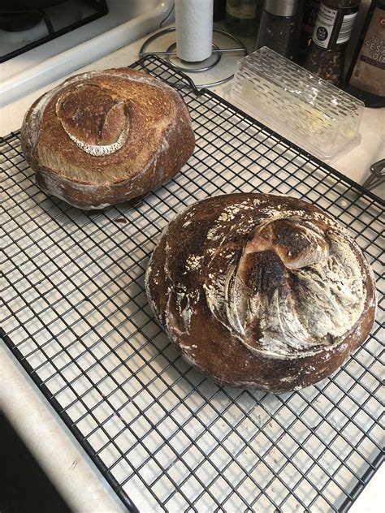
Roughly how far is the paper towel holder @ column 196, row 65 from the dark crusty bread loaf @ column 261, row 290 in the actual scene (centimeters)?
42.3 cm
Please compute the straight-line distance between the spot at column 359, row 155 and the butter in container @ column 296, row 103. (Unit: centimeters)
9.7 cm
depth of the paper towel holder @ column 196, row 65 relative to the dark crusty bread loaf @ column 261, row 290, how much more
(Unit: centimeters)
30.8 cm
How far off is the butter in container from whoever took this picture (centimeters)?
82.3 cm
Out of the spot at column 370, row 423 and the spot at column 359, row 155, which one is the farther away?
the spot at column 359, row 155
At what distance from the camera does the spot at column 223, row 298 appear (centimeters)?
61.3 cm
